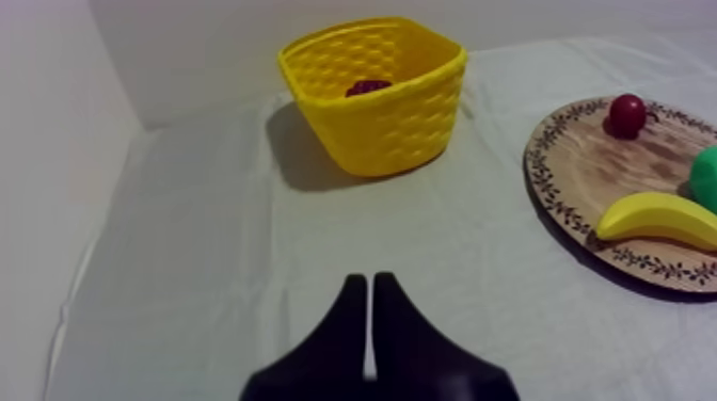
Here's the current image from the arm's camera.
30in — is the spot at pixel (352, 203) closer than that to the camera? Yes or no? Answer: Yes
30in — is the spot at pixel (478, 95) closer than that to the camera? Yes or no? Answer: Yes
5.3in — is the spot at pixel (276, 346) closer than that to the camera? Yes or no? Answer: No
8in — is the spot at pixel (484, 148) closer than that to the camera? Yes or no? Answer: No
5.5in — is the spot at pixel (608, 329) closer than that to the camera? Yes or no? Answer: No
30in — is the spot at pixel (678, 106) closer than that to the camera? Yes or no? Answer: Yes
